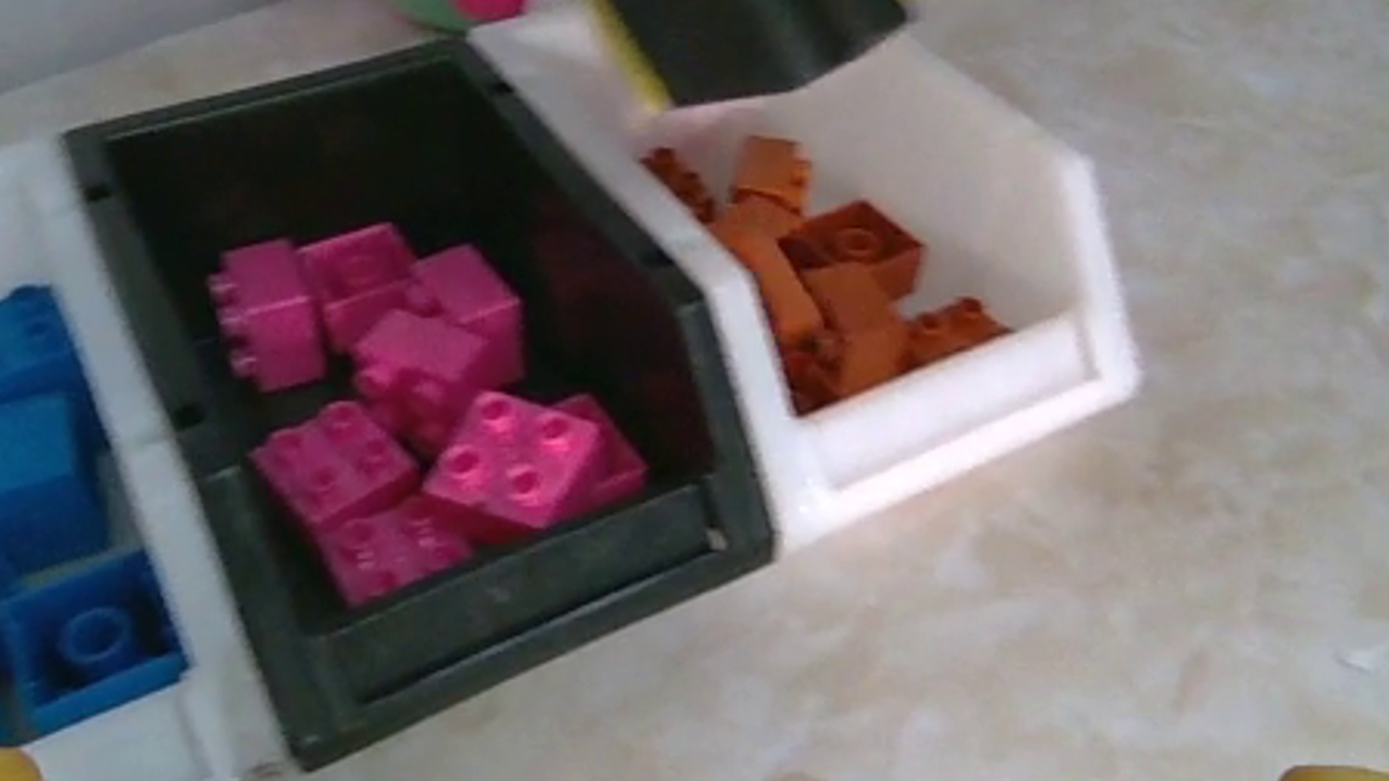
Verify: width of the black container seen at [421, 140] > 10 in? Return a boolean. false
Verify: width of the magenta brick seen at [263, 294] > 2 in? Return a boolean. false
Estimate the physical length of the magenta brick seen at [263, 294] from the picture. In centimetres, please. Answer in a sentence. The real-world length of the magenta brick seen at [263, 294] comes to approximately 4.3 cm.
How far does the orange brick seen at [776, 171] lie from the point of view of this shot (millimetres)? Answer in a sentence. The orange brick seen at [776, 171] is at a depth of 399 mm.
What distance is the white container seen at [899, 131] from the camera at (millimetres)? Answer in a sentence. The range from the camera to the white container seen at [899, 131] is 385 mm.
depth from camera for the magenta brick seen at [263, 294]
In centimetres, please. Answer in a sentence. Seen from the camera, the magenta brick seen at [263, 294] lies at a depth of 34.6 cm.
